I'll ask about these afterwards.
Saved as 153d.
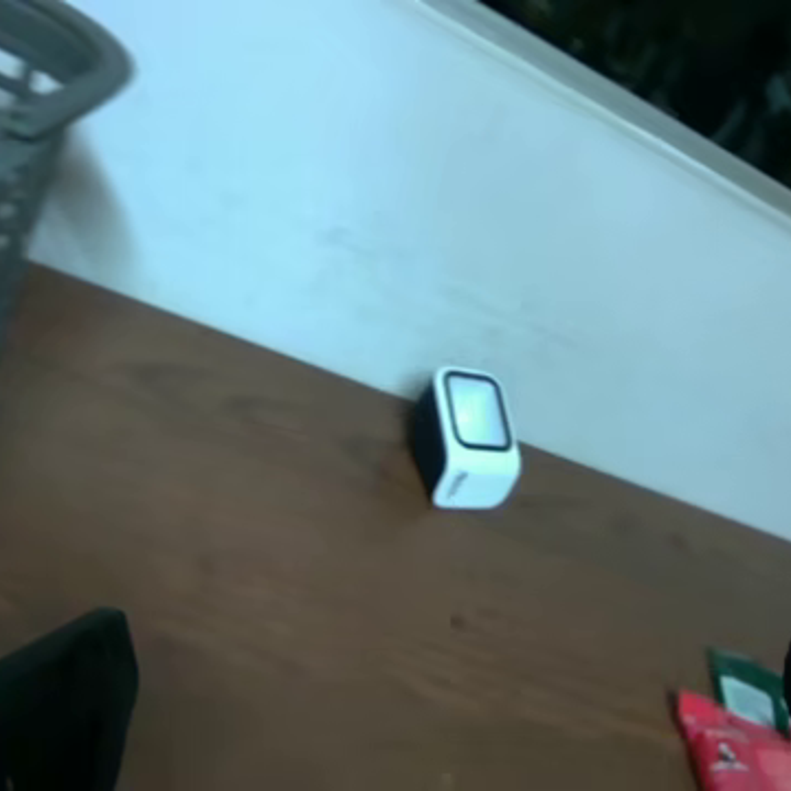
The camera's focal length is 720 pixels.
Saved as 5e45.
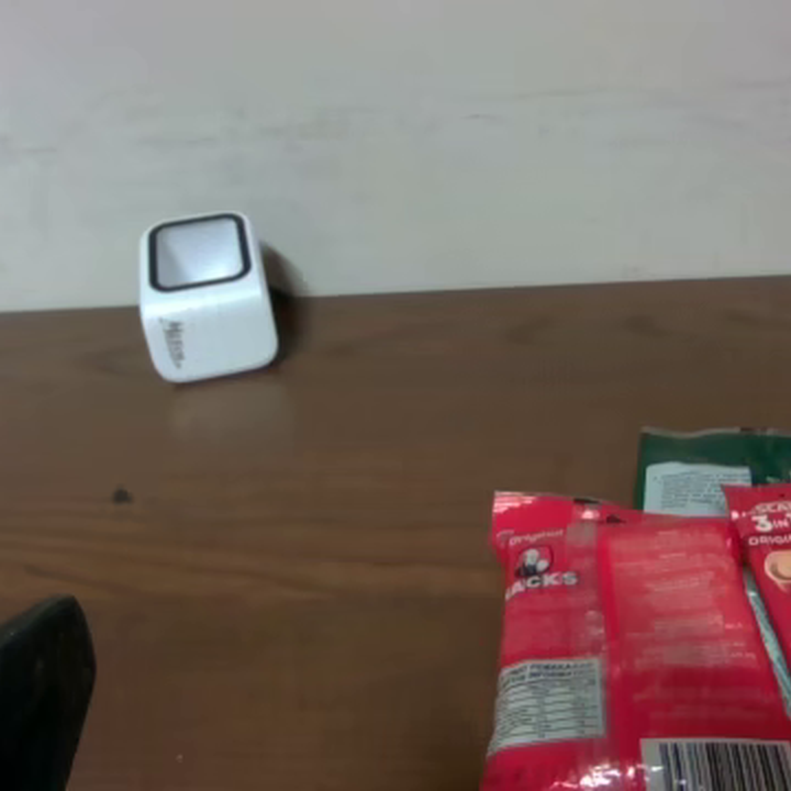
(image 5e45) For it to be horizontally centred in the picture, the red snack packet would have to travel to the left.
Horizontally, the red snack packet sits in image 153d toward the right.
